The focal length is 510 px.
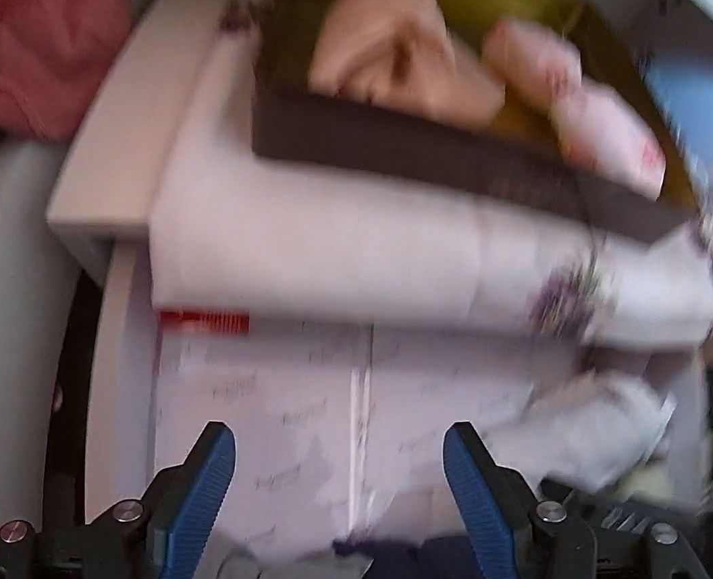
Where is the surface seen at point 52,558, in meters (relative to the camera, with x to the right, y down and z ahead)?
(-0.048, 0.042, 0.054)

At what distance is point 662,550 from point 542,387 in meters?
0.426

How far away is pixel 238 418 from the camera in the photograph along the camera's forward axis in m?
0.384

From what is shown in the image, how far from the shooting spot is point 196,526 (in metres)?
0.073

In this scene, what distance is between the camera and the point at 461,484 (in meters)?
0.091

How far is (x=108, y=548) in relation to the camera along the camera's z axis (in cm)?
5.7

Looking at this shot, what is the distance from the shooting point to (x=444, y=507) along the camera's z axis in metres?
0.389

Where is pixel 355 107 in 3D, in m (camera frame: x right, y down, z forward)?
(0.000, -0.093, 0.230)

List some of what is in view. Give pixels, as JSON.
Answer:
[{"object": "dark box", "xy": [448, 163]}]

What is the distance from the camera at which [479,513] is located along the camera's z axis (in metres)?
0.079

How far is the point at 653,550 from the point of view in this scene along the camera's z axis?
5.8cm

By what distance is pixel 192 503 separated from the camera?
7.4 centimetres

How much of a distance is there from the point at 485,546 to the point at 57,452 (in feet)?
1.297

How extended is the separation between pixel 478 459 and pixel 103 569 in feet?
0.231
